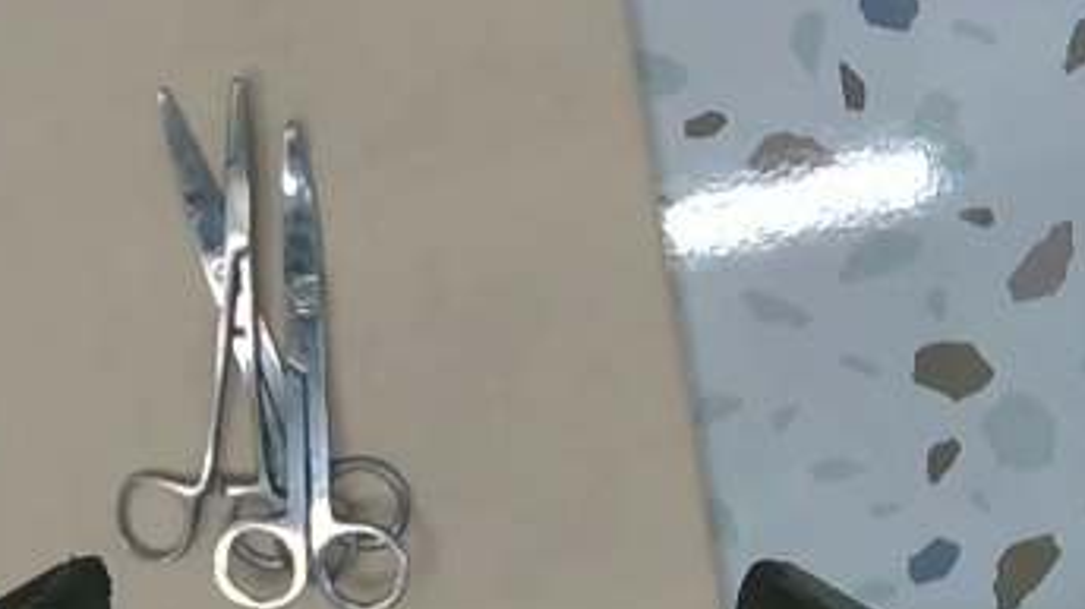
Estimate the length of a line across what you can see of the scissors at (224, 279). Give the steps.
Real size ≈ 12.0 cm
Edge pixels: (201, 511), (244, 84)
Apparent size = √((244 - 201)² + (511 - 84)²) = 429 px
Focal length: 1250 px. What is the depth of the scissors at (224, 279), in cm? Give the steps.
Distance = focal length · real size / apparent size = 1250 · 12.0 / 429 = 35.0 cm
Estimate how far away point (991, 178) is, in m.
0.310
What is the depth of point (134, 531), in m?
0.362
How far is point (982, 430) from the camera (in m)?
0.336
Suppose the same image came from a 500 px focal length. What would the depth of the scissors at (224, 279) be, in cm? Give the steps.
Distance = focal length · real size / apparent size = 500 · 12.0 / 429 = 14.0 cm
